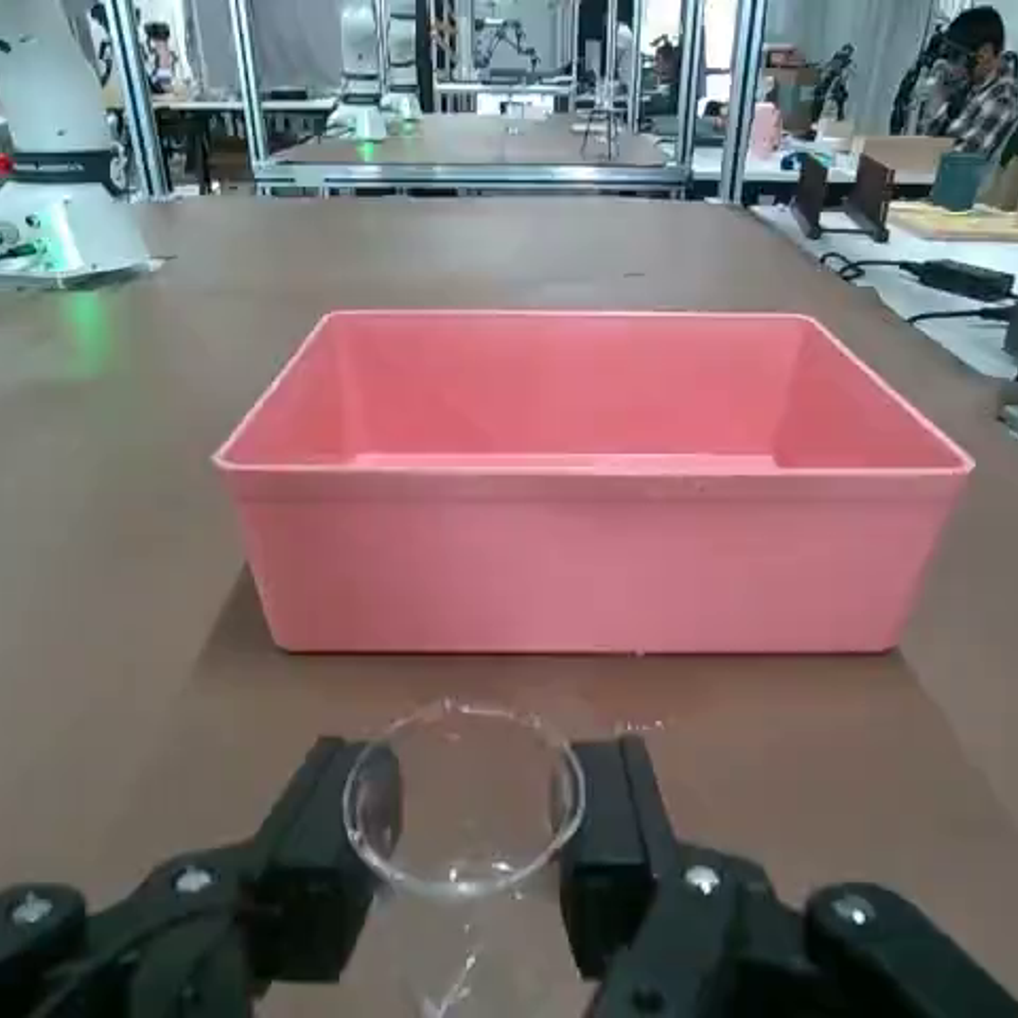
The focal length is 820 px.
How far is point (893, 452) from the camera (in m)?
0.407
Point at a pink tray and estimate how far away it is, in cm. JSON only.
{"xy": [452, 478], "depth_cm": 33.2}
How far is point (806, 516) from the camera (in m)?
0.345
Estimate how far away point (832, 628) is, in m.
0.381
